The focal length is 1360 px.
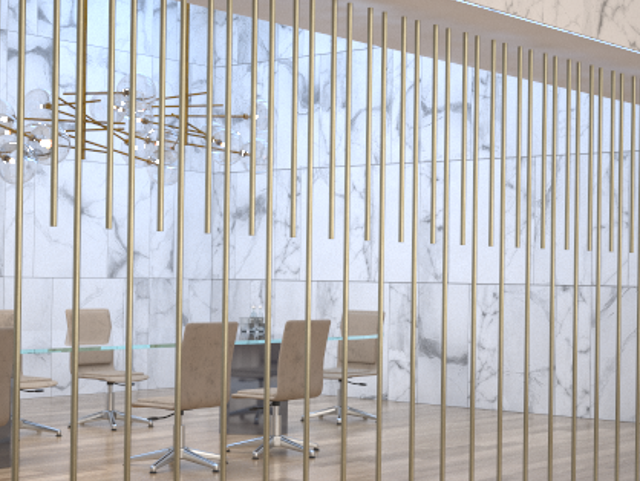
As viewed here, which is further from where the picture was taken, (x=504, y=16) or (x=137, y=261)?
(x=137, y=261)

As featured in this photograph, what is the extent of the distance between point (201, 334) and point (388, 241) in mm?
5651

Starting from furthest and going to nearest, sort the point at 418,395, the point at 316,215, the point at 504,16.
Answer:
1. the point at 316,215
2. the point at 418,395
3. the point at 504,16

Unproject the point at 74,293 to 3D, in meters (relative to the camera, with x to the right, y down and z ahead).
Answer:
(-0.82, 0.18, 4.52)

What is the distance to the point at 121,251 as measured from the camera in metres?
14.9

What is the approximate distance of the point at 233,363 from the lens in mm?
11119

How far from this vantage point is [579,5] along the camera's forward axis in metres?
6.58

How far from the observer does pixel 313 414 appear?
12235 mm

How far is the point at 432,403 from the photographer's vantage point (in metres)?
13.9

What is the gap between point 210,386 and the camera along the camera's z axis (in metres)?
9.09

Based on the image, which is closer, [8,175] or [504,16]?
[504,16]

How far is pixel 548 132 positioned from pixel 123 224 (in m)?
4.81

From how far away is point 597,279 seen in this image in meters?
7.28

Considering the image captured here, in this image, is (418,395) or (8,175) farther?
(418,395)

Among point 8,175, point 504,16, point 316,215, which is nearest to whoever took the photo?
point 504,16

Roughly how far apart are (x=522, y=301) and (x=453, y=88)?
2.31 meters

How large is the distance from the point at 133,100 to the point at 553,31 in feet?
8.46

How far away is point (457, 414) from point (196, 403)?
4.57 meters

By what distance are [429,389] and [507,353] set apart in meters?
1.03

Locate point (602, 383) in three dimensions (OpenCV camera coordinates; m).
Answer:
(2.64, 1.34, 12.71)

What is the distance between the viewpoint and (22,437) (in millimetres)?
10695

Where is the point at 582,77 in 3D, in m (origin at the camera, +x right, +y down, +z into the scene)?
(1.54, -0.96, 8.01)

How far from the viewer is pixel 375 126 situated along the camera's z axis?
571 inches
